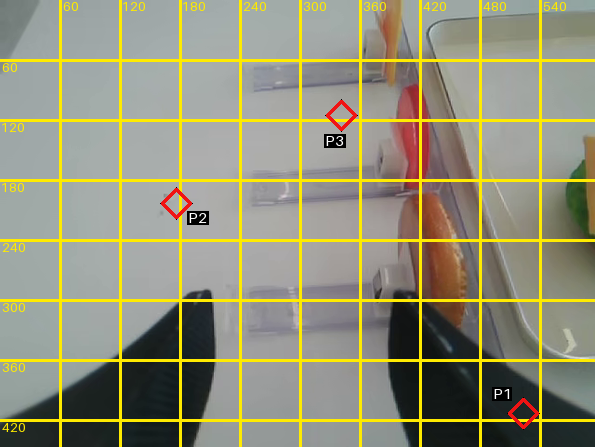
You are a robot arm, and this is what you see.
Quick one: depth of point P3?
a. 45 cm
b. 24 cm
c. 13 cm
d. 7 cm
a
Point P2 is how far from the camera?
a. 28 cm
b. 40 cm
b
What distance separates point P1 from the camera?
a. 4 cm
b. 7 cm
b
